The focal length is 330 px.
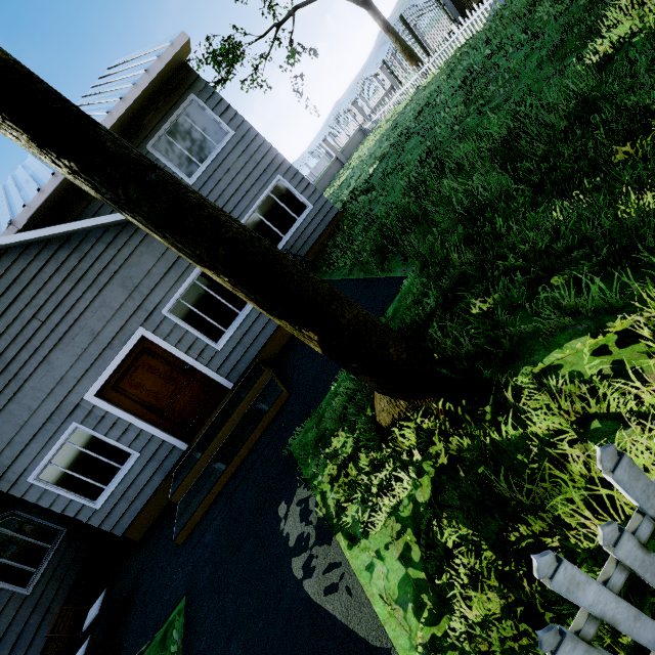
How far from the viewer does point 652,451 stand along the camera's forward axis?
5.74 ft

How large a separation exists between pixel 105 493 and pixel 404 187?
30.7 ft

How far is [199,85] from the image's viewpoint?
29.5 feet

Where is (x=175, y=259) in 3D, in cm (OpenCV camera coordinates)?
(-308, -138, 663)

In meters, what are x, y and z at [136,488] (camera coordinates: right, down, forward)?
(-4.03, 3.40, 6.91)

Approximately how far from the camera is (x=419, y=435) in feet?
9.36

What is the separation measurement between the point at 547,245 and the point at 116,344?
720 centimetres

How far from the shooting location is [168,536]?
19.9 ft

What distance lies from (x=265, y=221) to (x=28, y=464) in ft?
26.1

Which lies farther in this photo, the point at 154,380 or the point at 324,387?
the point at 154,380

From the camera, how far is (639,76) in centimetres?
355

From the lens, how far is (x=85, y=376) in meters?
6.36

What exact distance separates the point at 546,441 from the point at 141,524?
8.12 m

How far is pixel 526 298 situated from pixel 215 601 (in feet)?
15.3

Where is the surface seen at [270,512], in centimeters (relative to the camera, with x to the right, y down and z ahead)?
(-69, 225, 398)

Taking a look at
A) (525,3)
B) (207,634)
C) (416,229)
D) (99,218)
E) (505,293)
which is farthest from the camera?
(525,3)

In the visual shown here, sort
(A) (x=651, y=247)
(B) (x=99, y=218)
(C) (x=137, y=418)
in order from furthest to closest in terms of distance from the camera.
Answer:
(C) (x=137, y=418), (B) (x=99, y=218), (A) (x=651, y=247)

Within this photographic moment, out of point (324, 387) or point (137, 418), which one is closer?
point (324, 387)

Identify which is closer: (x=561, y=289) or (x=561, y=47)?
(x=561, y=289)

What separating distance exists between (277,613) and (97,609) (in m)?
4.40

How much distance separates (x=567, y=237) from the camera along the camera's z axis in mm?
2896

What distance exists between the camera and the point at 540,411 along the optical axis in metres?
2.23

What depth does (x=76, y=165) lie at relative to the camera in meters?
2.02
